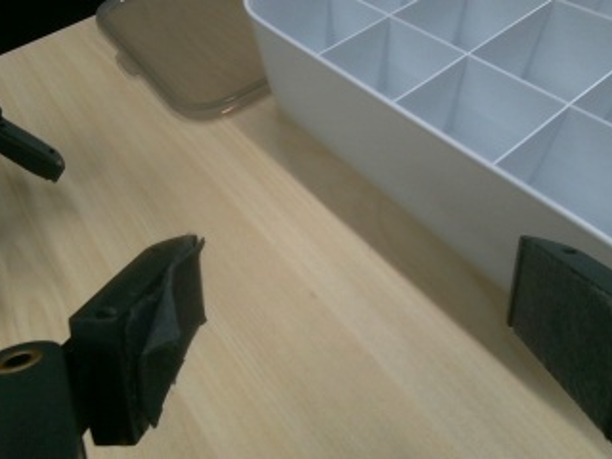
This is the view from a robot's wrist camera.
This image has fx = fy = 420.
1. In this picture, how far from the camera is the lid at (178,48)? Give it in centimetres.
36.4 centimetres
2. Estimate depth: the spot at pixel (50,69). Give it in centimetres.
36.9 centimetres
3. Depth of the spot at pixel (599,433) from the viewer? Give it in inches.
6.6 inches
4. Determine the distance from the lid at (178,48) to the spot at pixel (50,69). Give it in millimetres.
115 millimetres
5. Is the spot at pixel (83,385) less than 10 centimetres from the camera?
yep
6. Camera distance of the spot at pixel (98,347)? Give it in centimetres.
6.3 centimetres
